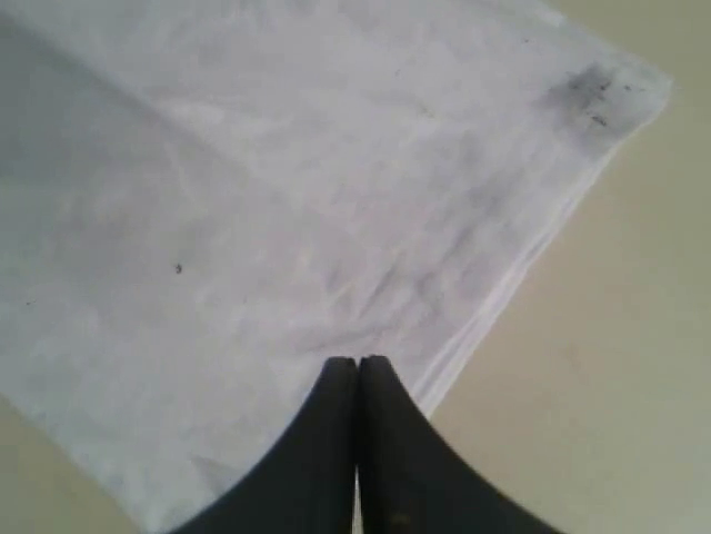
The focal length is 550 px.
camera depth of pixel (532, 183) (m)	0.212
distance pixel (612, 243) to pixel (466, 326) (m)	0.064
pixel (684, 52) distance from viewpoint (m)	0.218
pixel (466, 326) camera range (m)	0.206
